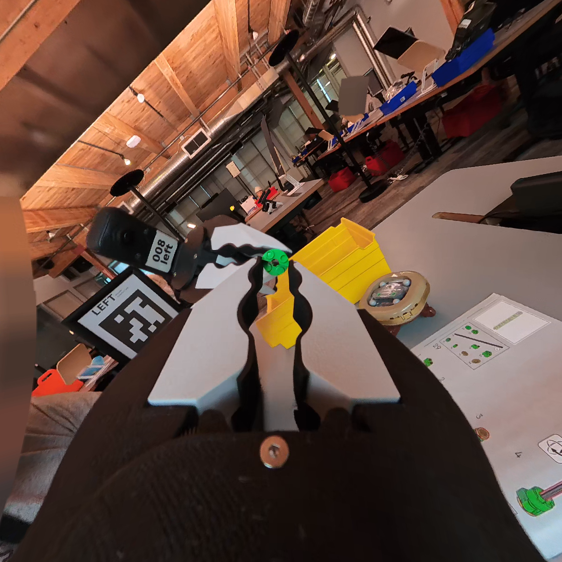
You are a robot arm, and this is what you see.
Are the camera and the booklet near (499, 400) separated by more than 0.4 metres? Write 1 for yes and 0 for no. 0
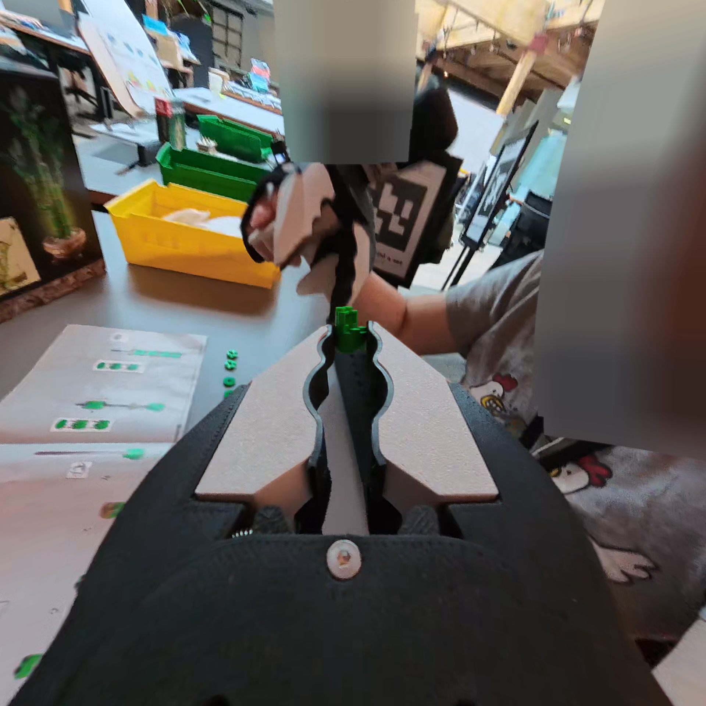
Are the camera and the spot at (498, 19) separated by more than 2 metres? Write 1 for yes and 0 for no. 1
